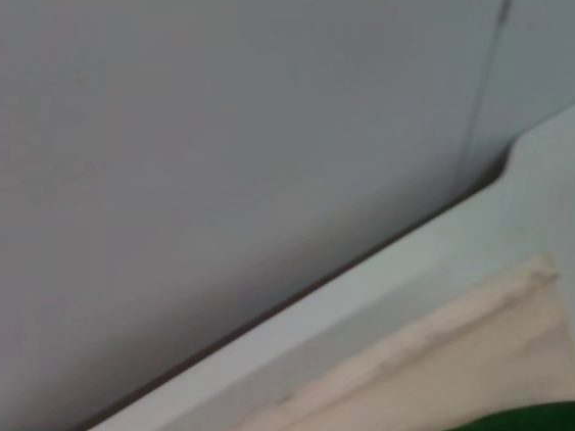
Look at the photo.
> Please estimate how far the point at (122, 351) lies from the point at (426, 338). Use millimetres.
Around 176 mm.
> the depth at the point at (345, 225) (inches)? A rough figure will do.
Roughly 16 in from the viewpoint.
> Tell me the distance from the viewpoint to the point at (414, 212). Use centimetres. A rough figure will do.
The camera is 45 cm from the point at (414, 212).
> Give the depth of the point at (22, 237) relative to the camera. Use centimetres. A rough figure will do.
Roughly 26 cm.
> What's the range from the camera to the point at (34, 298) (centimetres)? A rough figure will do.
28 cm, roughly.
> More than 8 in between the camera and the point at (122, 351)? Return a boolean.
true
